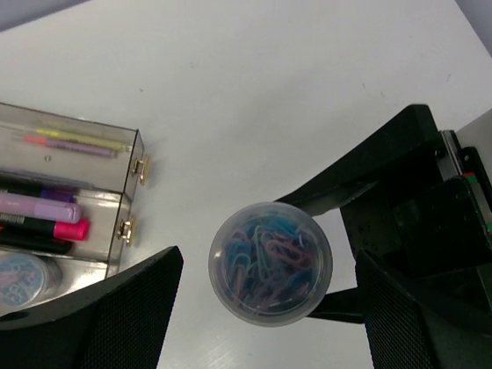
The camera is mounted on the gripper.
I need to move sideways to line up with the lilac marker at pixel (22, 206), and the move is 0.292 metres left.
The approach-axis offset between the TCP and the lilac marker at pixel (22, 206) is 0.170 metres.
